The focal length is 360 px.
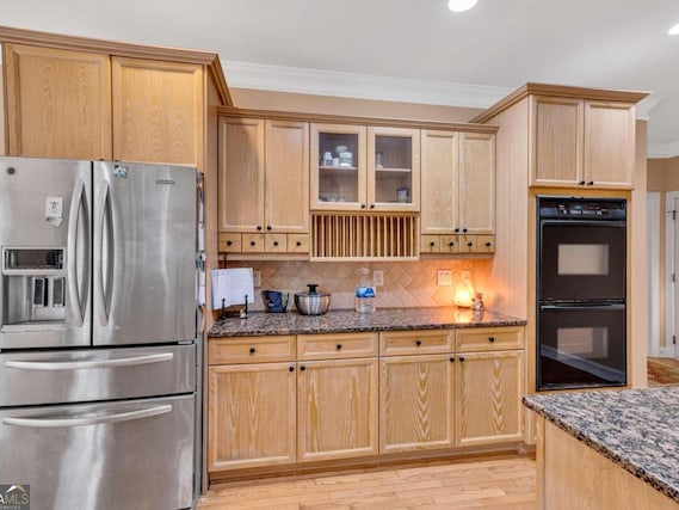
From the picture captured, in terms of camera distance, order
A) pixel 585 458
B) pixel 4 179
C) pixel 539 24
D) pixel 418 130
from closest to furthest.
pixel 585 458
pixel 4 179
pixel 539 24
pixel 418 130

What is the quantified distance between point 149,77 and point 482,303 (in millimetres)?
2724

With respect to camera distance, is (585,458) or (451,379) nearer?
(585,458)

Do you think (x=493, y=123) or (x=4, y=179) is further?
(x=493, y=123)

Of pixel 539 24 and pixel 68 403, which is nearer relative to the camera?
pixel 68 403

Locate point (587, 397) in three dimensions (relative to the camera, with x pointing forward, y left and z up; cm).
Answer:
(109, -75, -43)

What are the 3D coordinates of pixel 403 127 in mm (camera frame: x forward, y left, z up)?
(2682, -479, 953)

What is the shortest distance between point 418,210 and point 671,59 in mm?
2101

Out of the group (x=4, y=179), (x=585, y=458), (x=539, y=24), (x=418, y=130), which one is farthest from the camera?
(x=418, y=130)

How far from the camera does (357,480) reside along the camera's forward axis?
220 cm

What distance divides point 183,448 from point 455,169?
8.26 ft

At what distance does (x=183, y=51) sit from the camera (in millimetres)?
1949

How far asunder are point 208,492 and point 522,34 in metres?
3.40

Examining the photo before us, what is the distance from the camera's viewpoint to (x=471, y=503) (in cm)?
202

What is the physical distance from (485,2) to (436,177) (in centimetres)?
108

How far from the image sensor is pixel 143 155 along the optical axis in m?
1.95

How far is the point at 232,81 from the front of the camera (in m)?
2.74

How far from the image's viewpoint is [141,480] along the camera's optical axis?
5.84 feet

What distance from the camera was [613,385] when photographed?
8.30ft

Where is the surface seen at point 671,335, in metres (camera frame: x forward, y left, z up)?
(4.71, -4.31, -1.04)

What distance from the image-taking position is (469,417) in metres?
2.38

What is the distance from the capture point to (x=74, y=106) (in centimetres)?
188

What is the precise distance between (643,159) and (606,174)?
4.28 feet
